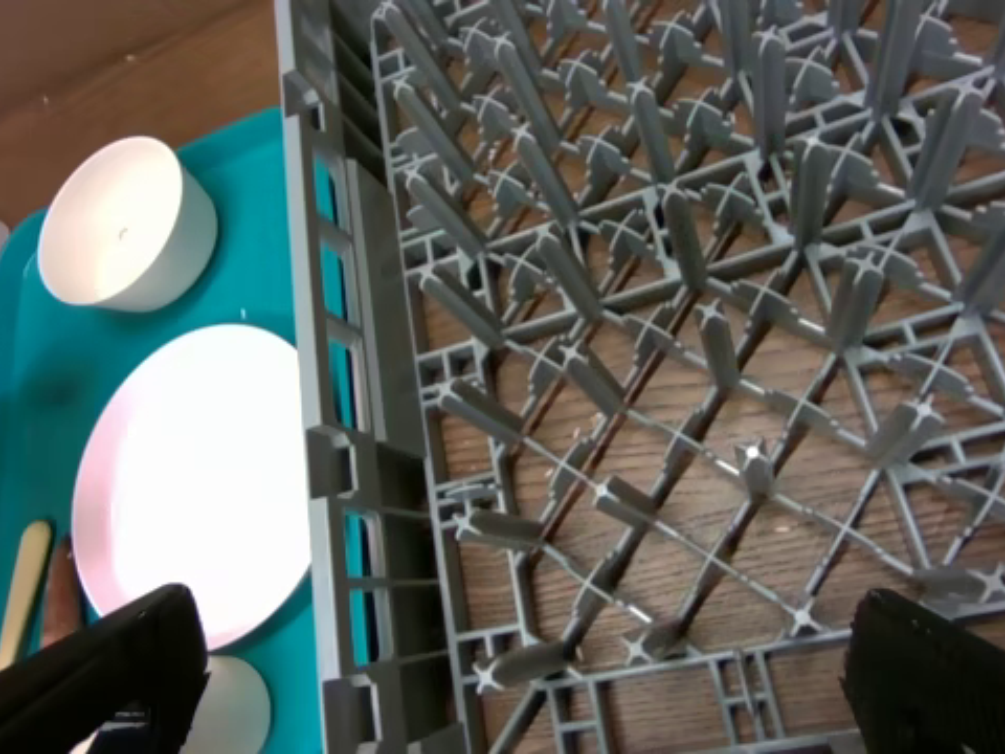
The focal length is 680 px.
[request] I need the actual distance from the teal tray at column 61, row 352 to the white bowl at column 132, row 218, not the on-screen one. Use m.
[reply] approximately 0.113m
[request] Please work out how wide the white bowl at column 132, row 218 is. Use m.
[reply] approximately 0.118m
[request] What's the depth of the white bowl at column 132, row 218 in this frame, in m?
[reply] approximately 0.466m
